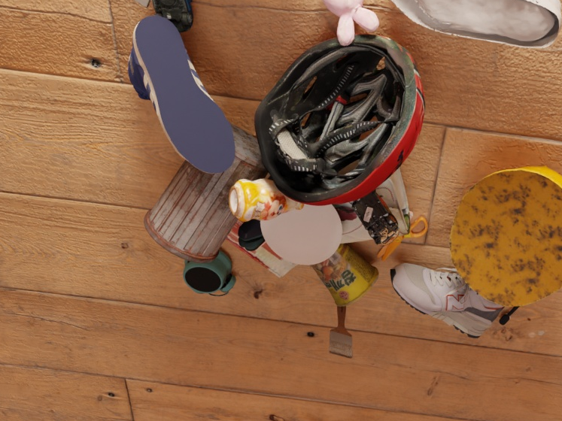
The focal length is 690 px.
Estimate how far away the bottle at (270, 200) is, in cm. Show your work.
Edges: (230, 209), (304, 204)
Actual size across the view ~ 11.1 cm
Size in pixels = sqrt((304 - 230)**2 + (209 - 204)**2) = 74 px
Depth = focal length * actual size / size in pixels = 690 * 11.1 / 74 = 103.5 cm
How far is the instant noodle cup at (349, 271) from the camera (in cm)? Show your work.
Edges: (334, 302), (377, 269)
Actual size across the view ~ 9.6 cm
Size in pixels = sqrt((377 - 334)**2 + (302 - 269)**2) = 54 px
Depth = focal length * actual size / size in pixels = 690 * 9.6 / 54 = 122.7 cm
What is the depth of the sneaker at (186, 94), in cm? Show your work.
Edges: (138, 22), (222, 172)
Actual size across the view ~ 25.1 cm
Size in pixels = sqrt((222 - 138)**2 + (172 - 22)**2) = 172 px
Depth = focal length * actual size / size in pixels = 690 * 25.1 / 172 = 100.7 cm
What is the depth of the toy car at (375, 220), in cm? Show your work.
Edges: (363, 197), (391, 240)
Actual size across the view ~ 7.8 cm
Size in pixels = sqrt((391 - 363)**2 + (240 - 197)**2) = 51 px
Depth = focal length * actual size / size in pixels = 690 * 7.8 / 51 = 105.5 cm
